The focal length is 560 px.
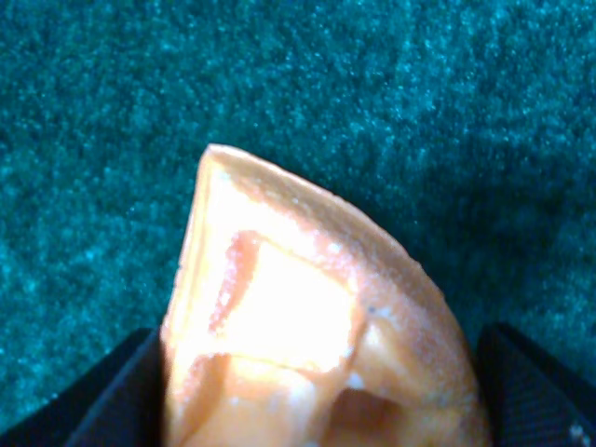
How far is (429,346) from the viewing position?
0.313 ft

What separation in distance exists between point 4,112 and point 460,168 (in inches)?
3.74

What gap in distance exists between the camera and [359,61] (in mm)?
116

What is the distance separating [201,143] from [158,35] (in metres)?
0.022

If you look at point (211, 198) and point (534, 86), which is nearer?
point (211, 198)

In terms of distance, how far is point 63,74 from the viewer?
0.370 feet

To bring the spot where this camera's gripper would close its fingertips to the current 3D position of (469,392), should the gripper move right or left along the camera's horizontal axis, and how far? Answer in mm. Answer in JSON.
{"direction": "right", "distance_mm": 26}

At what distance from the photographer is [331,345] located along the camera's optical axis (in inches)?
3.68

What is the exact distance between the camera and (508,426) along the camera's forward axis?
4.21 inches

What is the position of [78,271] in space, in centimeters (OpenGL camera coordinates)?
(-4.9, -1.0, -12.4)

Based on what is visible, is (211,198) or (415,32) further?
(415,32)

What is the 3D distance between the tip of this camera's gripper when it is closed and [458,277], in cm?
3.8

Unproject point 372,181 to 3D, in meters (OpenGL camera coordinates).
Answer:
(0.015, 0.010, -0.123)

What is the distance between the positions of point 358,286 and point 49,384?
0.082 m

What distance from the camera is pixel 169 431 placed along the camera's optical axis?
9.8 centimetres

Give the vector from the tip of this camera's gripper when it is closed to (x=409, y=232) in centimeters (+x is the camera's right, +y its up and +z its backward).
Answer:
(2.0, 2.9, -0.3)

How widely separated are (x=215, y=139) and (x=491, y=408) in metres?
0.078

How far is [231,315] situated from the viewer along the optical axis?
93 mm

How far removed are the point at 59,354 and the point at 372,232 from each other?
0.255ft

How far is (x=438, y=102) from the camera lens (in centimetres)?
12.0

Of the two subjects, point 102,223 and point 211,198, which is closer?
point 211,198

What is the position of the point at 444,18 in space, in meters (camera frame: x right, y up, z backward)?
(0.028, 0.042, -0.115)

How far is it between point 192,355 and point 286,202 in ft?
0.097

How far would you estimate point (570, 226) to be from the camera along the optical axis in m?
0.129
